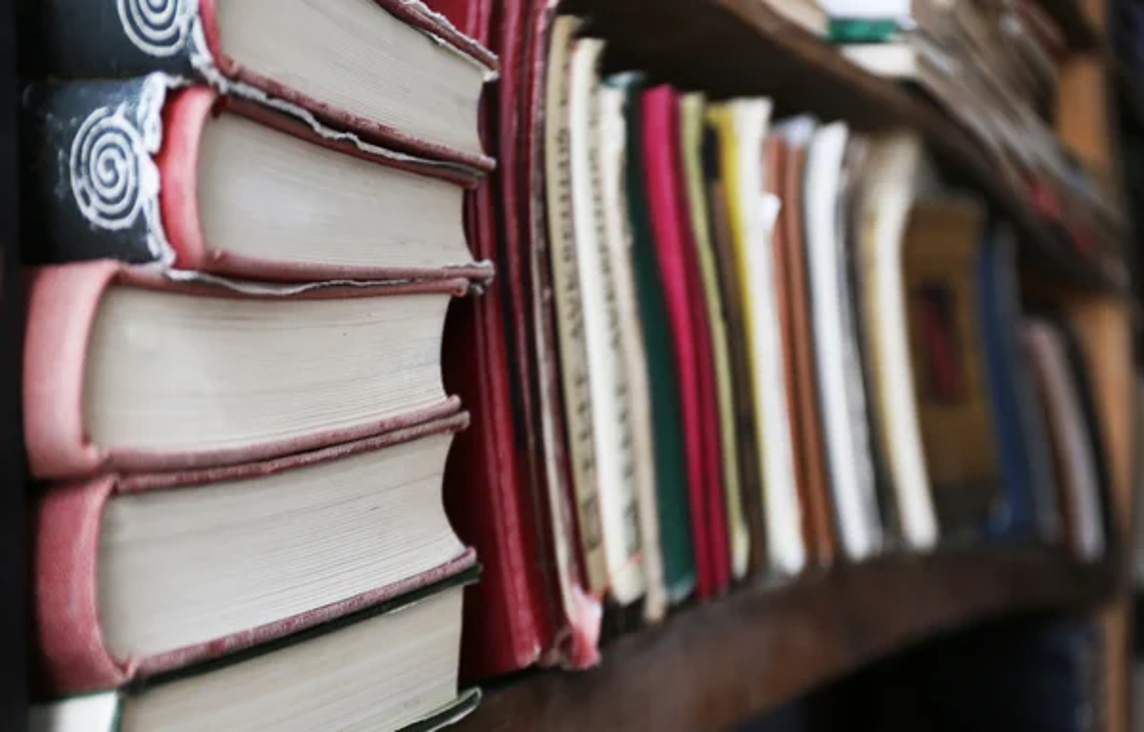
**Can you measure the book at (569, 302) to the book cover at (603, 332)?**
~0.025 m

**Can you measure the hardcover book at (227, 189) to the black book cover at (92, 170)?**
~0.037 m

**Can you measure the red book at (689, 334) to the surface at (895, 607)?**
~0.304 m

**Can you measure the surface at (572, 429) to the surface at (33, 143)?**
~0.230 m

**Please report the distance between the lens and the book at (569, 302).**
~0.632 m

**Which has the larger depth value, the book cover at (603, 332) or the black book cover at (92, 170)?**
the book cover

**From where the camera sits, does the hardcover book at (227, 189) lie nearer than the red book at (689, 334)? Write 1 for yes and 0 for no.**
1

